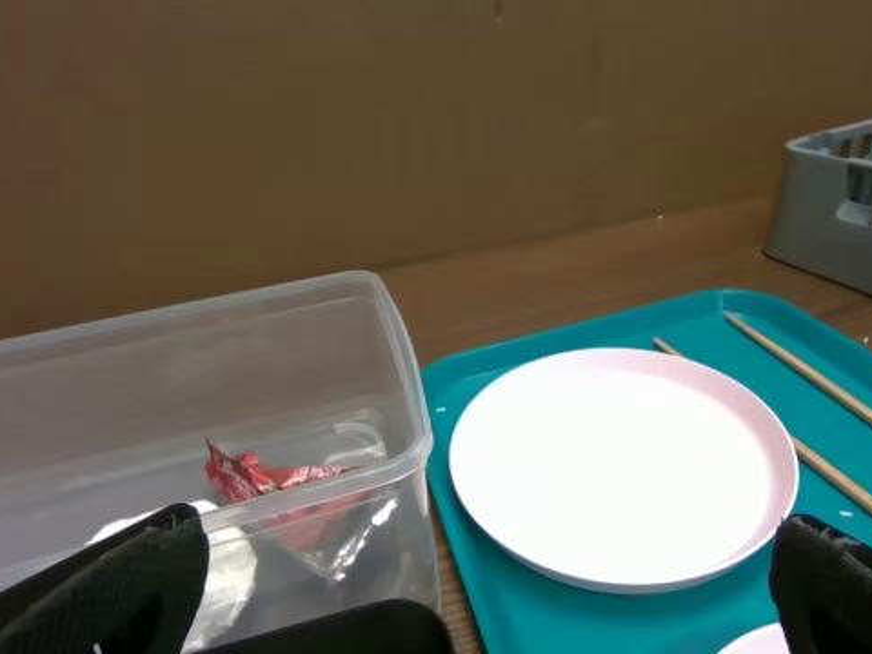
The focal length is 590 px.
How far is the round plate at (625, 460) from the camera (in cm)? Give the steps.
Physical span ≈ 18.1 cm
Opposite edges: (451, 471), (796, 471)
Span in the image = 796 − 451 = 345 px
Depth = focal length × physical span / span in the image = 590 × 18.1 / 345 = 31.0 cm
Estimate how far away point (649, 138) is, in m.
0.641
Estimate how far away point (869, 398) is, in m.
0.376
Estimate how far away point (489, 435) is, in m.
0.356
